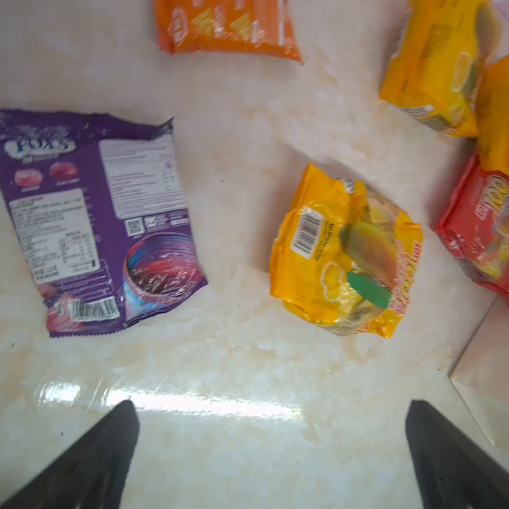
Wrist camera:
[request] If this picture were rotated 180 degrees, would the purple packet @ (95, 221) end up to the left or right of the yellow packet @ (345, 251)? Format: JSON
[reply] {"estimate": "right"}
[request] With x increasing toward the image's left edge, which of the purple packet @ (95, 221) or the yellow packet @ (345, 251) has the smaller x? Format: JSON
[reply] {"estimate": "the yellow packet"}
